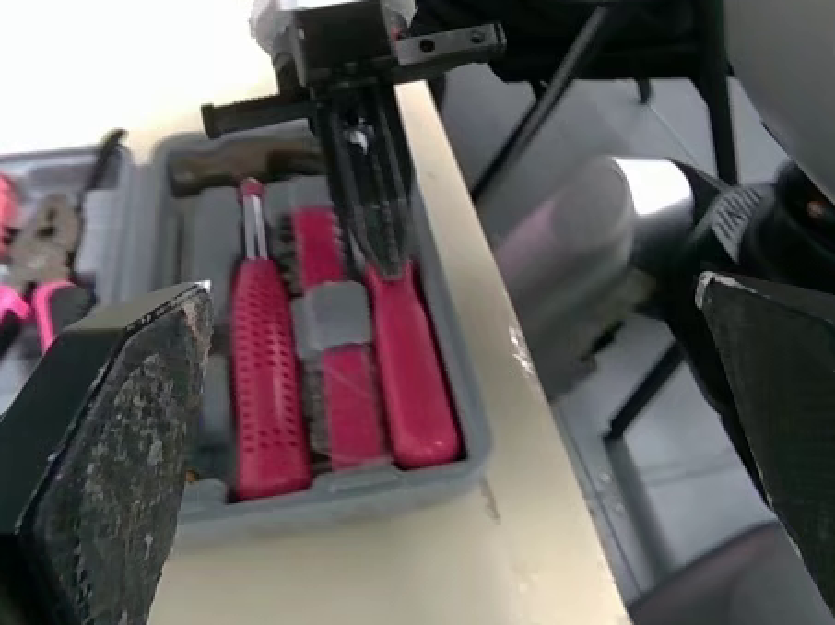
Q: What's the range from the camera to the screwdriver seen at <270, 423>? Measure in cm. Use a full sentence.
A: Looking through the camera, the screwdriver seen at <270, 423> is about 23.2 cm away.
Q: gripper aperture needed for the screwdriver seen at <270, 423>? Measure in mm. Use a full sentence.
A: A gripper closing on the screwdriver seen at <270, 423> needs an opening of about 21 mm.
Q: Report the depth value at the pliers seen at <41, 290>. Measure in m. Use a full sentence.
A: The pliers seen at <41, 290> is at a depth of 0.269 m.
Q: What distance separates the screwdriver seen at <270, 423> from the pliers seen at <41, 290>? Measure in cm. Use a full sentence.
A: The vector from the screwdriver seen at <270, 423> to the pliers seen at <41, 290> has a length of 10.7 cm.
